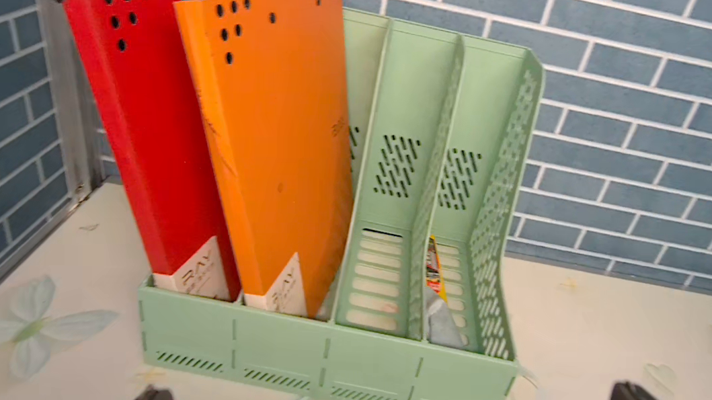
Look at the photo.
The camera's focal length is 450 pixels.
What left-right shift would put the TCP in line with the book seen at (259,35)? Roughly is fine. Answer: left 4 inches
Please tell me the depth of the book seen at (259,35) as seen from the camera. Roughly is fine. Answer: 14 inches
